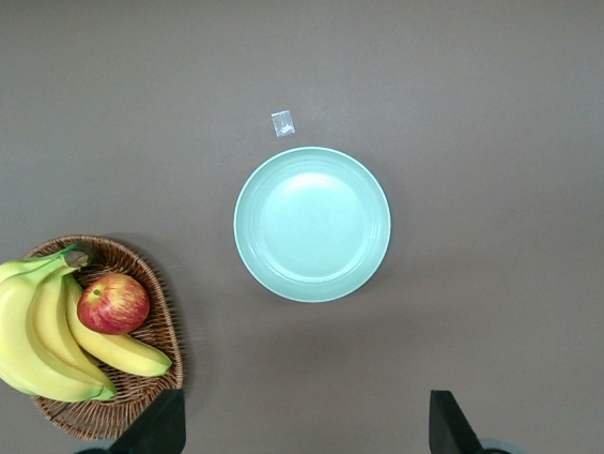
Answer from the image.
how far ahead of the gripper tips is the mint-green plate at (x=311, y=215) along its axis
Roughly 38 cm.
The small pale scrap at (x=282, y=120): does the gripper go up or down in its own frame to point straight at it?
In the gripper's own frame, the vertical direction toward the small pale scrap at (x=282, y=120) is up.
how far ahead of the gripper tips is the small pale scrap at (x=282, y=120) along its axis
Roughly 39 cm.
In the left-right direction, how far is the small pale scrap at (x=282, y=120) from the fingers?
Just about 6 cm left.
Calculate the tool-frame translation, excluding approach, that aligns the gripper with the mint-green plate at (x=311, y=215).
The gripper should go 2 cm left and 6 cm up.
